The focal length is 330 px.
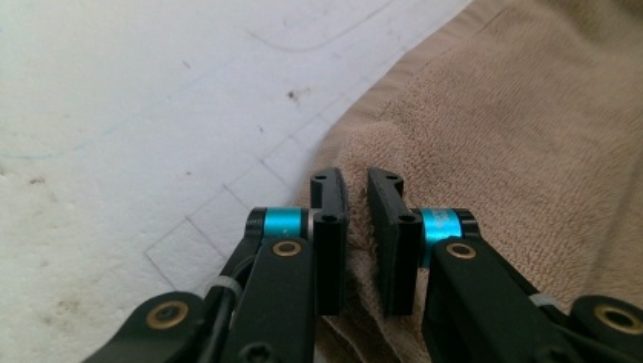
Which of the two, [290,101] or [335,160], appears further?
[290,101]

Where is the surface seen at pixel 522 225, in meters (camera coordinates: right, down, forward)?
(0.086, 0.019, 0.142)

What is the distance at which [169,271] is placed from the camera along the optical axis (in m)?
0.121

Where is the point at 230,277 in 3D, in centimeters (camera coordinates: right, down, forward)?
(-1.9, 2.0, 7.0)

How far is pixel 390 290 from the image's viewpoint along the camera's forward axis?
8.5cm

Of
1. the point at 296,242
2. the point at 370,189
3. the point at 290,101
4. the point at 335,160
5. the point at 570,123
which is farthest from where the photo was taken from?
the point at 570,123

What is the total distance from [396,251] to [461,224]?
0.018 meters

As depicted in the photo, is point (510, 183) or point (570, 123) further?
point (570, 123)

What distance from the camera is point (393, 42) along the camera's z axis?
0.673ft

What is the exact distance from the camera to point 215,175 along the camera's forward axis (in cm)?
14.3

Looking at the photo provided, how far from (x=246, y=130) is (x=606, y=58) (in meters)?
0.244

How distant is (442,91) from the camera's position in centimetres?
18.0

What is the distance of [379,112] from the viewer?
0.169 metres

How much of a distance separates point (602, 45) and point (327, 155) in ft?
0.727

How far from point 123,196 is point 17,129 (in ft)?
0.189

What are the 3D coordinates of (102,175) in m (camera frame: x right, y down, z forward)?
(-0.090, -0.003, 0.135)

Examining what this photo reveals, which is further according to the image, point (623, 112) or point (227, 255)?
point (623, 112)

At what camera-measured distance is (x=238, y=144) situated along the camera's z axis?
5.99 inches

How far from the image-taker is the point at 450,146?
0.534 ft

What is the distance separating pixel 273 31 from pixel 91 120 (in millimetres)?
107

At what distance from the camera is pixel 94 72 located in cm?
16.0

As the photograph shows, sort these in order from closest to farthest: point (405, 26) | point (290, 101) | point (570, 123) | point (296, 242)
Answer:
point (296, 242) < point (290, 101) < point (570, 123) < point (405, 26)

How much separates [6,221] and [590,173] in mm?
259
